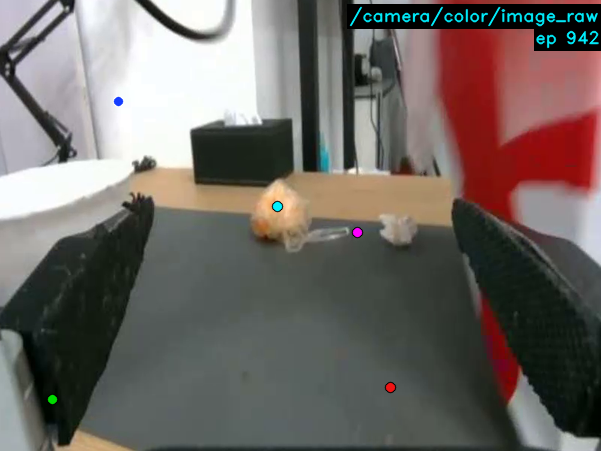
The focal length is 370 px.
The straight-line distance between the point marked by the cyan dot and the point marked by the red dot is 11 inches.
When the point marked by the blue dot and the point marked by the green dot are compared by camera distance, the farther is the point marked by the blue dot.
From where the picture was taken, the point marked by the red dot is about 11 inches away.
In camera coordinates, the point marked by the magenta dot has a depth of 21 inches.
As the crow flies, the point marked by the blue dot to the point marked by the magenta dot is 31 inches.
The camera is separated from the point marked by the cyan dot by 20 inches.
